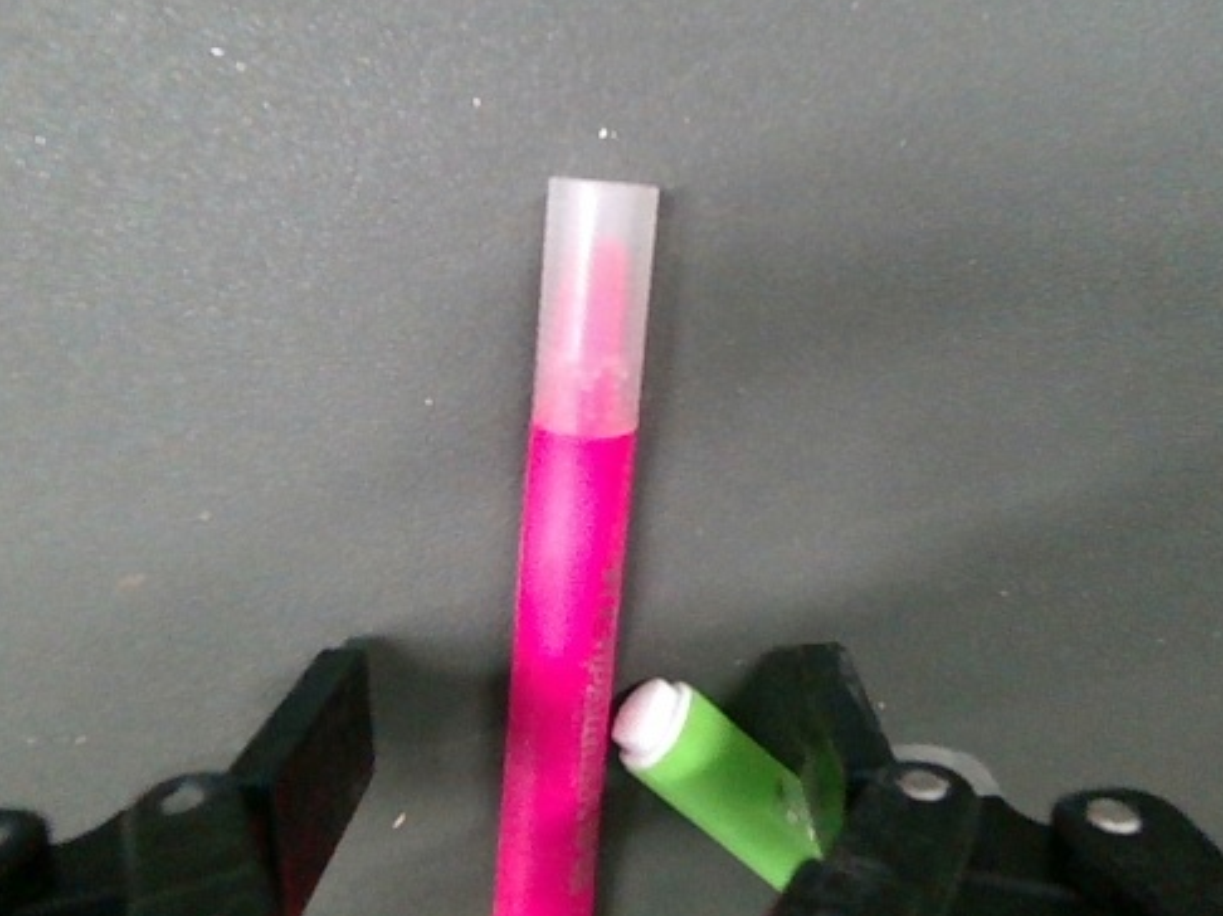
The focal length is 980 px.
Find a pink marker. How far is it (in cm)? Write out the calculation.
Position in the image: (577, 580)
Edge pixels: (519, 564), (624, 573)
Apparent span = √((624 − 519)² + (573 − 564)²) = 105 px
True span ≈ 1.6 cm
Distance = focal length × true span / apparent span = 980 × 1.6 / 105 = 14.9 cm
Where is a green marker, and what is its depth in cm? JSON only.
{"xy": [728, 773], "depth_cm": 15.1}
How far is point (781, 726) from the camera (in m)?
0.160
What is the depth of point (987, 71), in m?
0.142
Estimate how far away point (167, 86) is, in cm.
13.9
